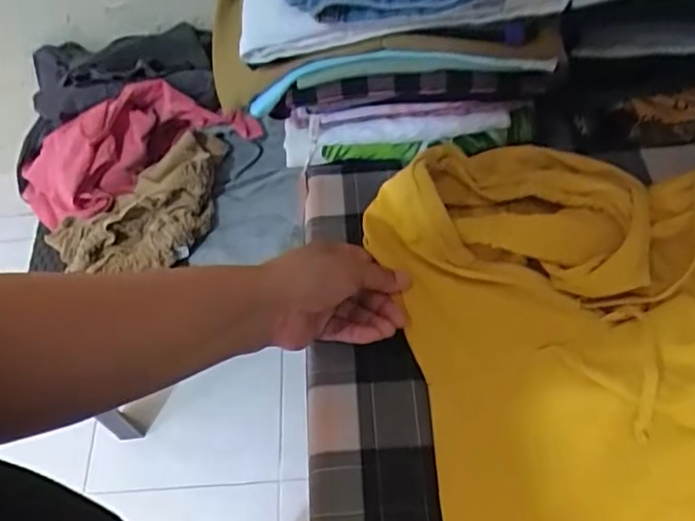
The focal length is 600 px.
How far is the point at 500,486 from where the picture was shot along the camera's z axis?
1.296ft

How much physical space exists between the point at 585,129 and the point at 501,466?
1.079ft

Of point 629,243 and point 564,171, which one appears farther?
point 564,171

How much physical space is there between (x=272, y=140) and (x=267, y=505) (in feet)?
2.337

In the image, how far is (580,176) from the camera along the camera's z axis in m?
0.485

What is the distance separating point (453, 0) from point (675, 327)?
277 mm

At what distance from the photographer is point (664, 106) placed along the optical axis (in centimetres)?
54.2

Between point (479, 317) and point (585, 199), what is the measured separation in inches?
5.42

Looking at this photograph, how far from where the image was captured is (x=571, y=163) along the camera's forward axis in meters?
0.490

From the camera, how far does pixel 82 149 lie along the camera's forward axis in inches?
40.11

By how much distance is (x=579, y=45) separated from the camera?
1.560ft

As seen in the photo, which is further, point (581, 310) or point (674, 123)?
point (674, 123)

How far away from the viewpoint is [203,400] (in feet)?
4.587

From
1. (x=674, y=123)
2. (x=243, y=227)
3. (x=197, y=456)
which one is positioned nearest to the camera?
(x=674, y=123)

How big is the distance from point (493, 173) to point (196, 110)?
2.253 ft

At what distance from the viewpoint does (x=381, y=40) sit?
450 mm

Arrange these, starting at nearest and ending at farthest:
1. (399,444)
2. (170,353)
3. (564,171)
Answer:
(170,353) → (399,444) → (564,171)

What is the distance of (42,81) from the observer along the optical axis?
122.6 centimetres

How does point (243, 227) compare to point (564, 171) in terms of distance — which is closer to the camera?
point (564, 171)

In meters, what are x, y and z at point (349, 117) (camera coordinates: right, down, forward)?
(0.002, -0.122, 0.518)

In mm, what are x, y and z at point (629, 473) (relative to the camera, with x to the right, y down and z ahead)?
(187, 142, 392)

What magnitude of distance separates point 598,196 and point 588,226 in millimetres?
25

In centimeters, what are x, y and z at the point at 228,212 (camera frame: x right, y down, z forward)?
(-20.5, -8.2, 105.1)
